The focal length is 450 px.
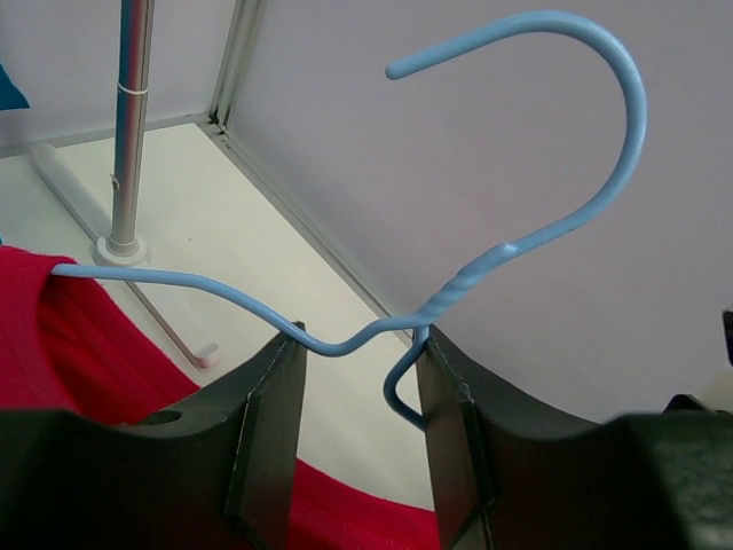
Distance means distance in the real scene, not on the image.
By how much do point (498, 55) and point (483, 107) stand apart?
60 mm

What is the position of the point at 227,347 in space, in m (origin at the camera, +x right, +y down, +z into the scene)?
(-0.174, 0.085, 0.551)

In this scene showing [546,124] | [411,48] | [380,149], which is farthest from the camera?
[380,149]

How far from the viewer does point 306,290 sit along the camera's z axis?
26.16 inches

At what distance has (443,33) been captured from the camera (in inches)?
21.60

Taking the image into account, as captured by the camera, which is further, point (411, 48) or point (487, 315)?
point (487, 315)

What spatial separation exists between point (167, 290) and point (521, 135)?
0.47 m

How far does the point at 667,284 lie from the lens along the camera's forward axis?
0.51 meters

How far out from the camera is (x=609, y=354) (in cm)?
58.6

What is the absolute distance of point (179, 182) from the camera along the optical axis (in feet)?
2.22

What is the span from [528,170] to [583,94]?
0.335 ft

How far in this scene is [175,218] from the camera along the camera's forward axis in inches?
25.02

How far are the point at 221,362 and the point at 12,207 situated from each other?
1.042 feet

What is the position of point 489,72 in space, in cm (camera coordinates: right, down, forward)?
(14.7, -24.9, 53.6)

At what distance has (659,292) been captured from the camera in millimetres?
520

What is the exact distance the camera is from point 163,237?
60.5cm

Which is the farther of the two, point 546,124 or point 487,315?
point 487,315

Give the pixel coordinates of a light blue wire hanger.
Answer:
(464,290)
